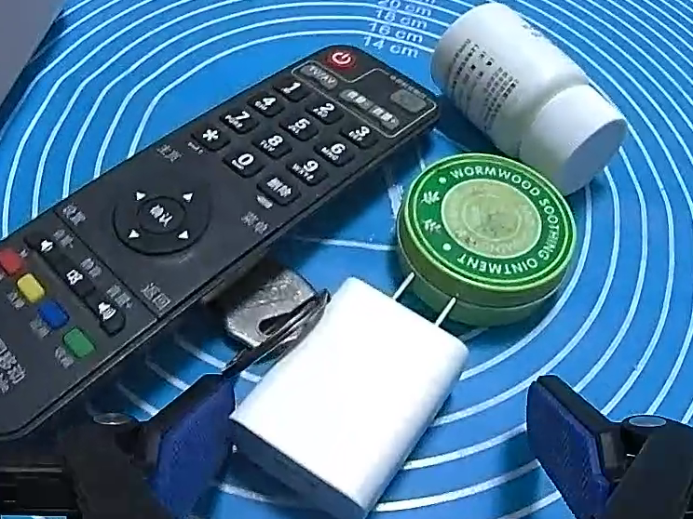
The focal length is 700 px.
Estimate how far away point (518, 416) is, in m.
0.17
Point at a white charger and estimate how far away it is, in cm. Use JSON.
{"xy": [351, 405], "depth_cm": 14.7}
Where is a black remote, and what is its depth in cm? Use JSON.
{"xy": [174, 228], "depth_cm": 17.0}
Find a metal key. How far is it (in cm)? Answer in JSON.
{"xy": [281, 318], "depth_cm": 17.5}
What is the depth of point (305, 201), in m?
0.18
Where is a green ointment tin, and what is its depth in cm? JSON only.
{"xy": [486, 228], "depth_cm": 18.6}
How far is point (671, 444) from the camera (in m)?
0.09
